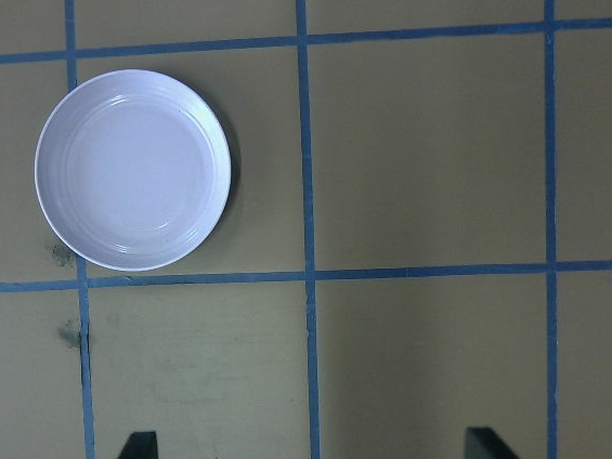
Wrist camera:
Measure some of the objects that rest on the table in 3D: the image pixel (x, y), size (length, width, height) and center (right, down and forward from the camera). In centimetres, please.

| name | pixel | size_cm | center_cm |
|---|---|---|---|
| white plate | [132, 168] | [19.5, 19.0, 2.4] | [-17.4, -5.9, 50.5] |

